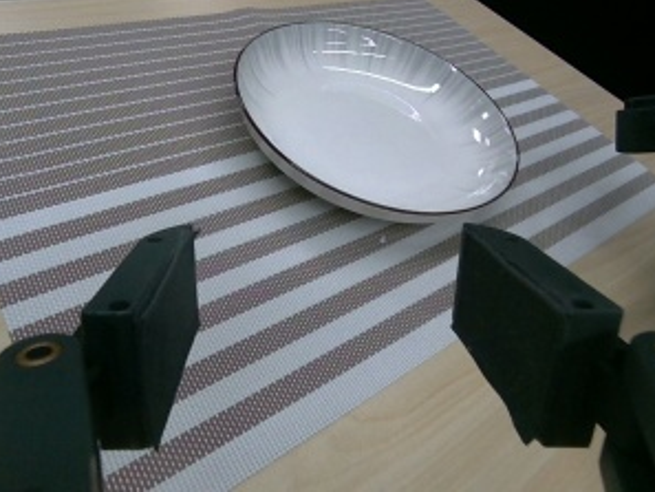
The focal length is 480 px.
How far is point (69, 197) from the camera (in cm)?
23.7
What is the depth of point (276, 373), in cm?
20.4
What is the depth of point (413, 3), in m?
0.49
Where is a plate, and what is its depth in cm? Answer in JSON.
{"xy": [373, 122], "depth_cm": 33.2}
